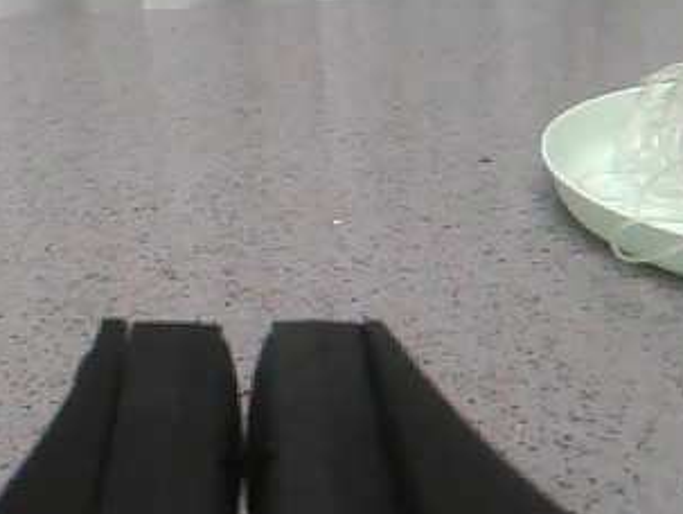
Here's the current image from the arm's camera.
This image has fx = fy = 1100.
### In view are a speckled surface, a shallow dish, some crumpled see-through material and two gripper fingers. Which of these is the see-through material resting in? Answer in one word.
Dish

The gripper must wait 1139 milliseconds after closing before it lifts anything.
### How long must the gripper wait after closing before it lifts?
1139 milliseconds

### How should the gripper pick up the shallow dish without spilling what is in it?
Grip the rim and keep it level

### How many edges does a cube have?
Twelve edges

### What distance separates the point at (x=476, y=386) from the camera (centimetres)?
31.5

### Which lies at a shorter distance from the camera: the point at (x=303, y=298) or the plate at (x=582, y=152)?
point at (x=303, y=298)

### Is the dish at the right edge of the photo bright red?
No, the dish is pale green.

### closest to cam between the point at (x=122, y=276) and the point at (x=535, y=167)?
point at (x=122, y=276)

